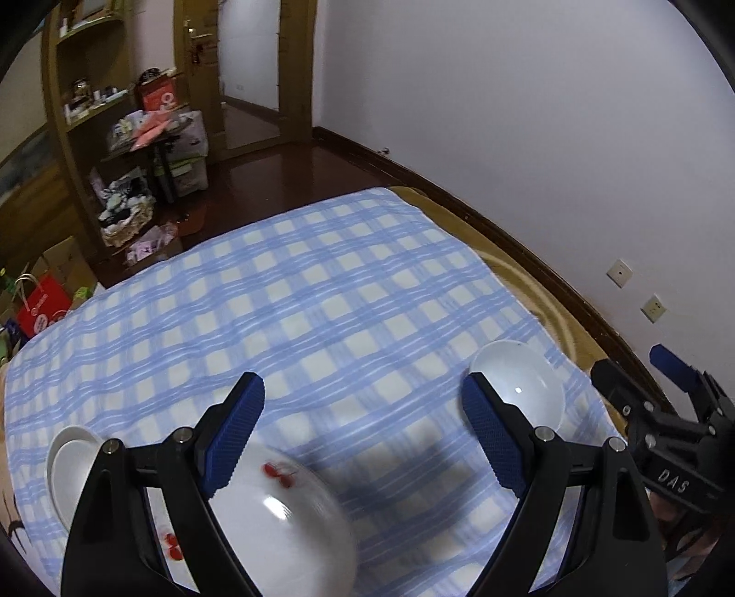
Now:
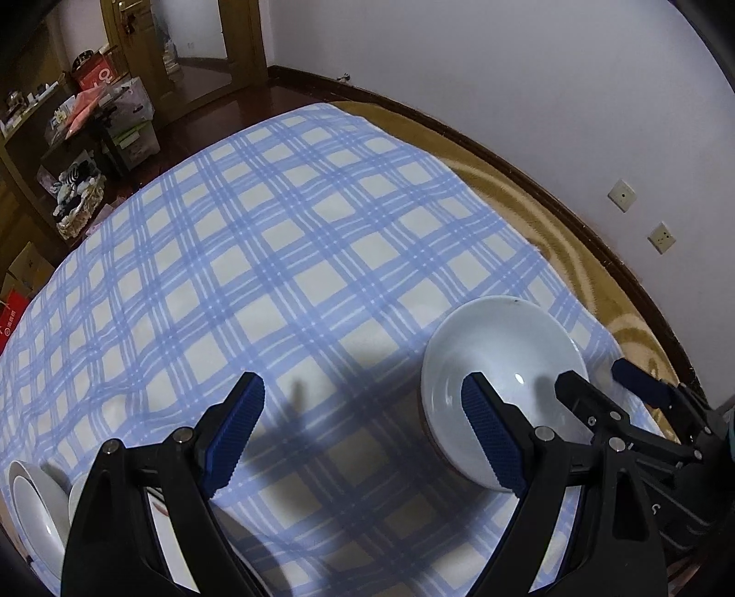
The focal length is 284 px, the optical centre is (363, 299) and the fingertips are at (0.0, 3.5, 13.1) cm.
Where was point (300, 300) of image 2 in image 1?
[348, 354]
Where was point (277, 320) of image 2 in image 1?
[330, 367]
